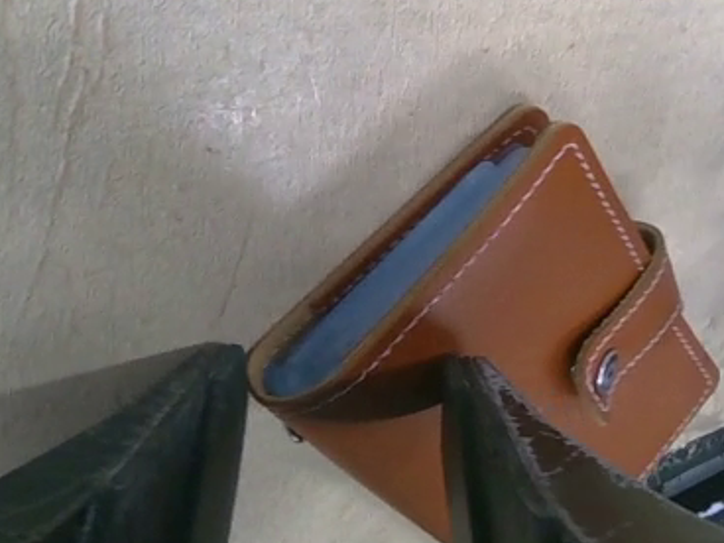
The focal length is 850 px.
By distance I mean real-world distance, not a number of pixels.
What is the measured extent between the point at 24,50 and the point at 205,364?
0.051 metres

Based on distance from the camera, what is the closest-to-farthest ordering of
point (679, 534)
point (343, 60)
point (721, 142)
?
1. point (679, 534)
2. point (343, 60)
3. point (721, 142)

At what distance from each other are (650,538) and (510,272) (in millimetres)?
86

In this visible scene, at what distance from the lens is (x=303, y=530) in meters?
0.188

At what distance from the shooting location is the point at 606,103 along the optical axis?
176mm

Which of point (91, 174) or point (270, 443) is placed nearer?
point (91, 174)

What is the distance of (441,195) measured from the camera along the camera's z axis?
0.521 ft

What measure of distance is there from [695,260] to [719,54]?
58 mm

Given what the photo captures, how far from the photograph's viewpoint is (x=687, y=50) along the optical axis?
182mm

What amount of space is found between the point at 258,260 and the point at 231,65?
3.5cm

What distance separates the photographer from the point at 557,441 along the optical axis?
0.098 m

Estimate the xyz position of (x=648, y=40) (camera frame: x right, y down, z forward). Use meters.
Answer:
(0.060, -0.049, 0.174)

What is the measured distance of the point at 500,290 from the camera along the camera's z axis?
0.503ft

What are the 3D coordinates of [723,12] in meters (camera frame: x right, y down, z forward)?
(0.080, -0.058, 0.183)

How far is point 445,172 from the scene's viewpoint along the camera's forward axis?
6.27 inches

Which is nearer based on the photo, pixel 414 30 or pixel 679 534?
pixel 679 534

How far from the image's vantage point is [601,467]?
9.2 centimetres

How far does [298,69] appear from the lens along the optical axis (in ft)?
0.440

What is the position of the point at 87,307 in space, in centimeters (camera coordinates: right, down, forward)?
(-4.3, 0.6, 13.4)

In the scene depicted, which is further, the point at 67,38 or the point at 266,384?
the point at 266,384

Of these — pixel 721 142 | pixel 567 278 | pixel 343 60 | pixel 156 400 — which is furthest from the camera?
pixel 721 142

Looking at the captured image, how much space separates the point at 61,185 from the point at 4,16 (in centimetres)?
2.5
